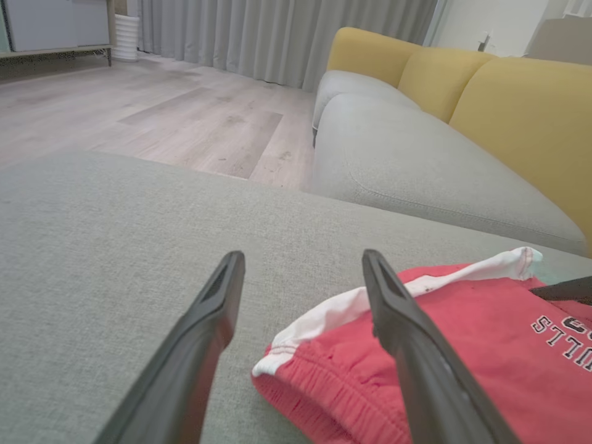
Q: How far is it from the surface at <15, 113> over to the surface at <239, 268>?
A: 1.8 m
B: 1.0 m
A: A
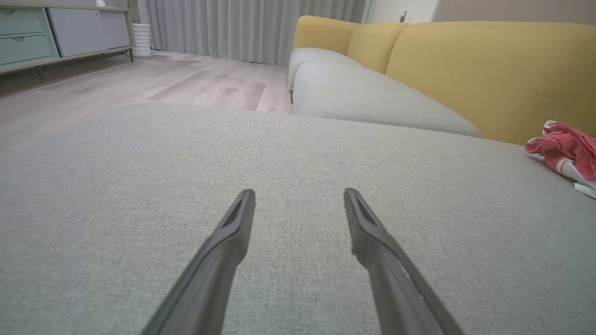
Q: How far is it from the surface at <205, 257> over to the surface at <258, 71>?
A: 3.1 m
B: 1.8 m
A: A
